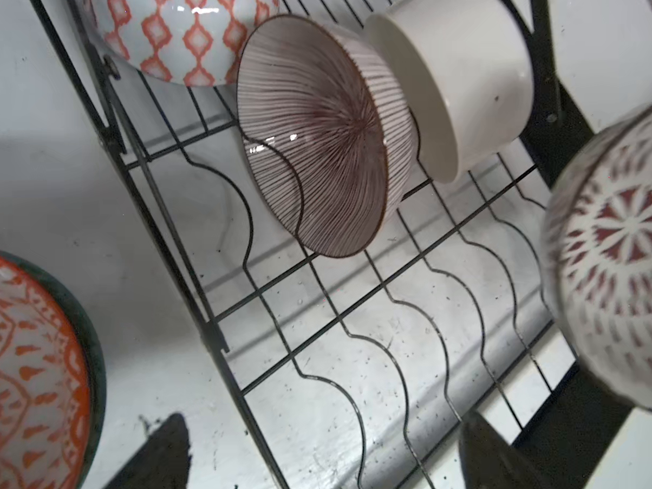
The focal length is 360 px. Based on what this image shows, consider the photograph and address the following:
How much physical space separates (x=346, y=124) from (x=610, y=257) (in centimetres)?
14.5

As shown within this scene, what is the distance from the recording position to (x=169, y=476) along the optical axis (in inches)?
3.34

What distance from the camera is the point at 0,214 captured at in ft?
0.62

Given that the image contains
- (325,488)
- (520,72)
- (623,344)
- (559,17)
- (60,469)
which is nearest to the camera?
(60,469)

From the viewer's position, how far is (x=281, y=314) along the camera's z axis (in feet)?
0.75

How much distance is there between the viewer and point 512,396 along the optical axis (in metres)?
0.27

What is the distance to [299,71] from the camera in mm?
196

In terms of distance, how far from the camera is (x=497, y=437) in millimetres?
86

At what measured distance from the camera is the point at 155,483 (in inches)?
3.07

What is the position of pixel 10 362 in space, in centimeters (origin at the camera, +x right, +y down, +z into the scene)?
(-12.7, 4.3, 14.8)

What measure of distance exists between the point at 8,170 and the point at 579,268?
0.29 m

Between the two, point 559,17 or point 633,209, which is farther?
point 559,17

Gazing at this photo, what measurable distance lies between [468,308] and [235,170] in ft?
0.62

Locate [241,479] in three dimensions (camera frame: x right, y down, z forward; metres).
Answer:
(-0.046, 0.119, 0.207)

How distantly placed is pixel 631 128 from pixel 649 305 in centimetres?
9.2

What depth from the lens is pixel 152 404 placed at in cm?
19.9

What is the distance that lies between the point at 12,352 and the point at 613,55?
573mm

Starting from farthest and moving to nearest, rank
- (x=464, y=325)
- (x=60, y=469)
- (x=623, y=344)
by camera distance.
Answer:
(x=464, y=325) → (x=623, y=344) → (x=60, y=469)

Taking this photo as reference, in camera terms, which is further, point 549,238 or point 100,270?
point 100,270

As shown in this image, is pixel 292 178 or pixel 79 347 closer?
pixel 79 347

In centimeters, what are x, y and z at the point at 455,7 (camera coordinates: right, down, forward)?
(6.5, -11.2, 17.8)

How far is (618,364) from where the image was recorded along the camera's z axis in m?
0.14

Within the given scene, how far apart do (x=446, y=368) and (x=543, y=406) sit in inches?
3.03
